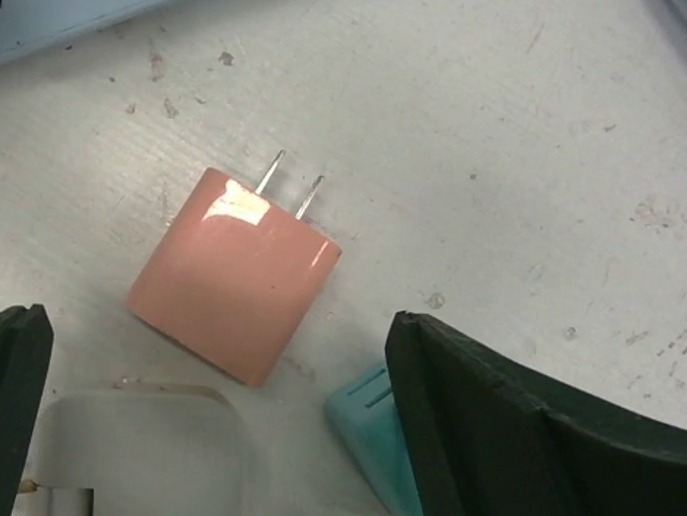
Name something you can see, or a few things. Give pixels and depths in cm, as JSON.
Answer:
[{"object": "white adapter", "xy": [148, 481], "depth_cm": 17.4}, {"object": "teal adapter", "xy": [377, 437], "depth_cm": 15.0}, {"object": "salmon-pink plug", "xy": [235, 274], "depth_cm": 15.6}]

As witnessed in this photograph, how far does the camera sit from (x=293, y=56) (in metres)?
0.188

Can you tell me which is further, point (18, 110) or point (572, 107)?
point (572, 107)

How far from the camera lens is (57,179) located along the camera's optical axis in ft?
0.557

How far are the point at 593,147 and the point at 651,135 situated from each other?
20mm

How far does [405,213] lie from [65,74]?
0.353ft

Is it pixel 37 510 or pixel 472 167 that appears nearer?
pixel 37 510

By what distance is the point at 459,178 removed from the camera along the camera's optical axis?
20.1 centimetres

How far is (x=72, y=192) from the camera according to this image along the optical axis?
17.1cm

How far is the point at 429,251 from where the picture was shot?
0.198m

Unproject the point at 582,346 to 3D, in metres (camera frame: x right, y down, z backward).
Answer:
(0.071, 0.027, -0.210)

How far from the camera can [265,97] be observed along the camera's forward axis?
0.186 m

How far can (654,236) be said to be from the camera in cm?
21.7

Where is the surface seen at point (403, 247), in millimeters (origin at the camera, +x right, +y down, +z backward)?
(17, -3, -196)

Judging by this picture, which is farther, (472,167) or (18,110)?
(472,167)

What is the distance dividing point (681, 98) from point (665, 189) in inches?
1.17

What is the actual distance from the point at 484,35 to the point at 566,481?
0.505ft

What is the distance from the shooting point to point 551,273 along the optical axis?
208mm
